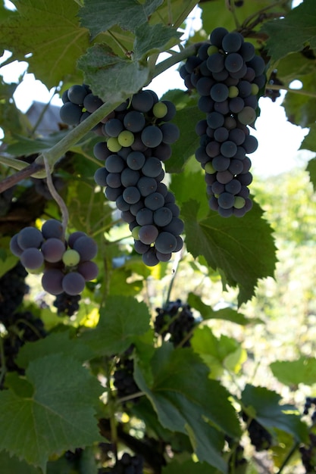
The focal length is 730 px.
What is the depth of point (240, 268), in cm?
68.7
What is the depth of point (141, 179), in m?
0.492
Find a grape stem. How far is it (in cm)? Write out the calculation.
Pixel: (57, 198)
Edges: (44, 156), (64, 238)
Size in pixels = sqrt((64 - 44)^2 + (238 - 156)^2) = 84 px
Actual size: about 5.7 cm
Distance = focal length * actual size / size in pixels = 730 * 5.7 / 84 = 49.5 cm
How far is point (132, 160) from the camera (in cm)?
48.6
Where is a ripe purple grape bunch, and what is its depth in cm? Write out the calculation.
Pixel: (226, 115)
Edges: (222, 27), (228, 216)
Size in pixels = sqrt((228 - 222)^2 + (216 - 27)^2) = 189 px
Actual size: about 13.6 cm
Distance = focal length * actual size / size in pixels = 730 * 13.6 / 189 = 52.5 cm
